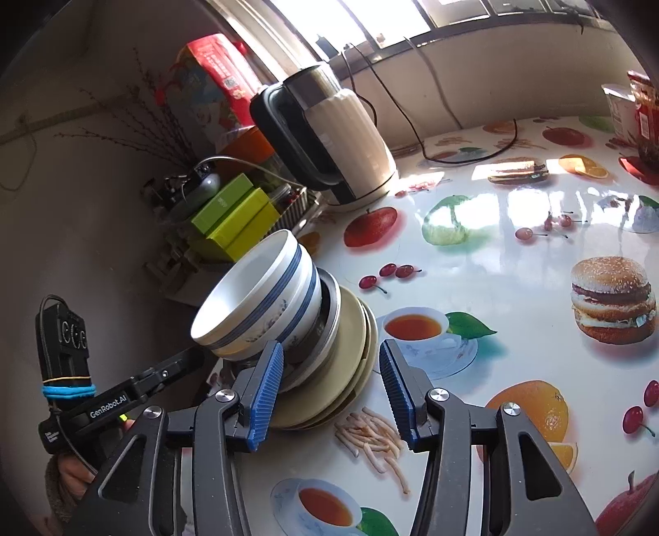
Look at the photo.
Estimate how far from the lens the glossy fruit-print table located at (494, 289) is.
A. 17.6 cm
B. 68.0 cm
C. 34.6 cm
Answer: A.
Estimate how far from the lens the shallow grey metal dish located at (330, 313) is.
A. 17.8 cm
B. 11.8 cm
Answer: A.
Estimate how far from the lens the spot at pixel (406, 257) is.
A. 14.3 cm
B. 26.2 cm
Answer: B.
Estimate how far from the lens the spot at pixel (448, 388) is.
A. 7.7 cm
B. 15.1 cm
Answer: B.
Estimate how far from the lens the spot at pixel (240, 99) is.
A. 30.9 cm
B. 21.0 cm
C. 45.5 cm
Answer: C.
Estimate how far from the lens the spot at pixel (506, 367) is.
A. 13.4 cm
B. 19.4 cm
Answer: A.
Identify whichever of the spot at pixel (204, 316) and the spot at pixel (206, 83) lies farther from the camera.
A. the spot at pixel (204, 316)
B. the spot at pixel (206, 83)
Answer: B.
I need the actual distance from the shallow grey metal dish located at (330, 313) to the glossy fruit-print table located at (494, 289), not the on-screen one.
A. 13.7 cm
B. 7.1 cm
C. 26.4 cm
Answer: A.
